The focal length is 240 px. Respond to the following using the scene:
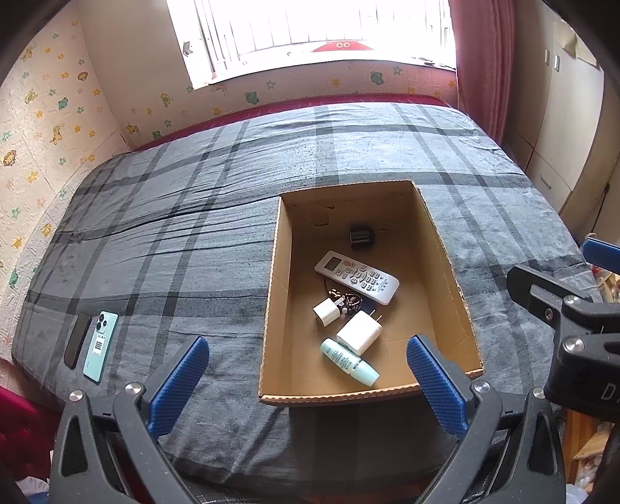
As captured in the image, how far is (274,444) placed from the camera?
24.8 cm

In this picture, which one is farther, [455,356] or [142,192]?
[142,192]

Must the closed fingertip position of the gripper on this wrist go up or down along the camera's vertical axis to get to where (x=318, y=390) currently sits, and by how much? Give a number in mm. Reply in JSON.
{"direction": "down", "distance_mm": 130}

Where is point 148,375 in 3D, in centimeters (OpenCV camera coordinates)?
(-27.3, 18.6, 31.8)

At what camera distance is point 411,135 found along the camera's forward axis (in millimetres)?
637

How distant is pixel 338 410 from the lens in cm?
26.9

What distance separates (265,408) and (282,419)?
28 millimetres

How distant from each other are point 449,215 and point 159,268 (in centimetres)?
64.2

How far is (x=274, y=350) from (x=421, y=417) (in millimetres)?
213

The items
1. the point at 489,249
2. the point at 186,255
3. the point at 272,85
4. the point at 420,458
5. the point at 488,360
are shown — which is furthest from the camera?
the point at 272,85

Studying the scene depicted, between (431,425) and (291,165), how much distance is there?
0.648 meters

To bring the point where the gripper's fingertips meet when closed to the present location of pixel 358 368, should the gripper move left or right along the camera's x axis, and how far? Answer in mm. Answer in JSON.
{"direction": "right", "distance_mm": 67}

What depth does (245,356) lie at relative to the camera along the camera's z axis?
1.085ft

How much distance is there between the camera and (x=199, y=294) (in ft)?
1.353

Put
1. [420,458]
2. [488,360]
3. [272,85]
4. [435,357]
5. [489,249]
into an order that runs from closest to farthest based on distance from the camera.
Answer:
[435,357] → [420,458] → [488,360] → [489,249] → [272,85]

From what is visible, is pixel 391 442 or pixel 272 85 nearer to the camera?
pixel 391 442

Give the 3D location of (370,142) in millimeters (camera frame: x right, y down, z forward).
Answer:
(195, -377, 633)

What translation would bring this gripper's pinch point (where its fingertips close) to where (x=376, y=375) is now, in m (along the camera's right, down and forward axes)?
(0.089, 0.100, 0.142)

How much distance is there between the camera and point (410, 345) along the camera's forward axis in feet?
0.349

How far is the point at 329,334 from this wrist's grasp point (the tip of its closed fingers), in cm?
21.9

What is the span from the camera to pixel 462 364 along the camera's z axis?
0.683 feet

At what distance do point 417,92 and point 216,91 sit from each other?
45.45 inches

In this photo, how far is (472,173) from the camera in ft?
1.660

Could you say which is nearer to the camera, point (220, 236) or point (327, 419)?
point (327, 419)

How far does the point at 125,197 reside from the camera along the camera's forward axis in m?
0.716

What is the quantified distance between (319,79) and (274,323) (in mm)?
1306

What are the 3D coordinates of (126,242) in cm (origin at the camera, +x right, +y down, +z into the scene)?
(-52.2, -7.5, 55.0)
